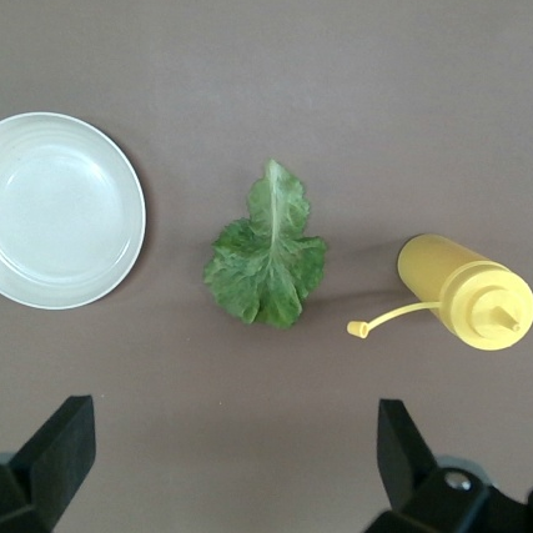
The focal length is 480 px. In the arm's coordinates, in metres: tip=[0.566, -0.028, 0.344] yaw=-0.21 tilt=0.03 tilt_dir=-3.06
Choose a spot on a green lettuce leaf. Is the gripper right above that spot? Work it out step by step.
Green lettuce leaf: pixel (267, 250)
Going straight down, the gripper lands at: (267, 254)
Gap right in the picture: about 0.001 m
Gap up in the picture: about 0.004 m
Picture right, in the arm's axes = (cos(yaw), sin(yaw)) = (cos(-0.21), sin(-0.21)) = (0.978, -0.208)
Picture up, in the arm's axes = (-sin(yaw), cos(yaw)) = (0.208, 0.978)
Move = gap right * picture right + gap up * picture up = 0.001 * (0.978, -0.208) + 0.004 * (0.208, 0.978) = (0.002, 0.004) m
Target = tip + move = (0.566, -0.028) + (0.002, 0.004) = (0.568, -0.024) m
Distance to move = sqrt(0.002^2 + 0.004^2) = 0.004 m
Lined up (within 0.02 m)? 0.004 < 0.02, so yes
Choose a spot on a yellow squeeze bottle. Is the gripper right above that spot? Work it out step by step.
Yellow squeeze bottle: pixel (467, 293)
Going straight down, the gripper lands at: (267, 254)
Gap right in the picture: about 0.147 m
Gap up in the picture: about -0.007 m
Picture right, in the arm's axes = (cos(yaw), sin(yaw)) = (cos(-0.21), sin(-0.21)) = (0.978, -0.208)
Picture up, in the arm's axes = (-sin(yaw), cos(yaw)) = (0.208, 0.978)
Move = gap right * picture right + gap up * picture up = 0.147 * (0.978, -0.208) + (-0.007) * (0.208, 0.978) = (0.142, -0.037) m
Target = tip + move = (0.566, -0.028) + (0.142, -0.037) = (0.708, -0.065) m
Distance to move = sqrt(0.142^2 + (-0.037)^2) = 0.147 m
Lined up (within 0.02 m)? 0.147 >= 0.02, so no
